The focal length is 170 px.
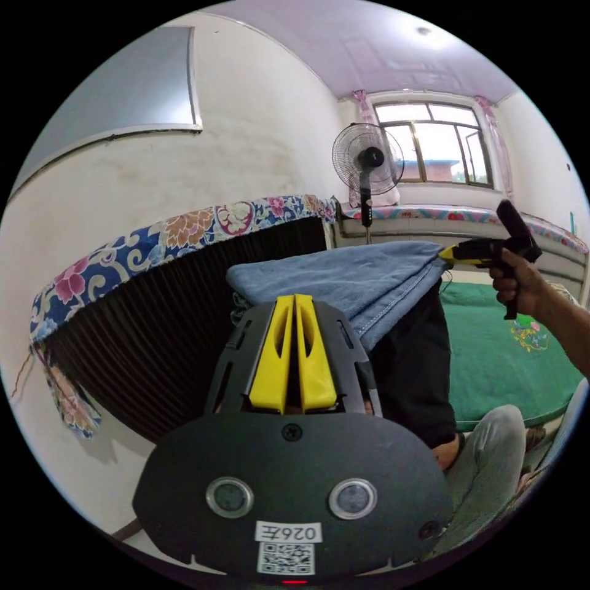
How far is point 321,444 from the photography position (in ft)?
0.144

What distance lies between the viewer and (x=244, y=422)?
50 mm

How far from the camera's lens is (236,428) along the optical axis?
4.8 cm

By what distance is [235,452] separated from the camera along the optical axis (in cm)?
4.0

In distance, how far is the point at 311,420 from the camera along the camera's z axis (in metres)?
0.051
